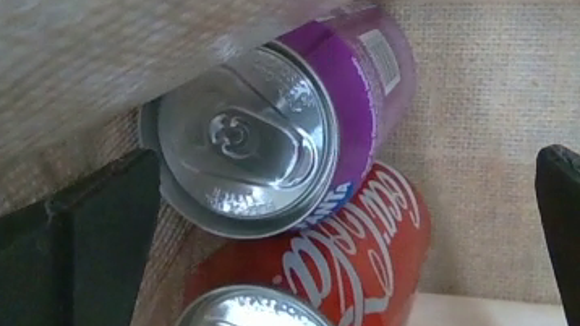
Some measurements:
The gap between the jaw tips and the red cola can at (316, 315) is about five centimetres.
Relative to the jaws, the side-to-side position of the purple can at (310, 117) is one centimetre to the left.
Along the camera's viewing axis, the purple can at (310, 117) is sixteen centimetres out.
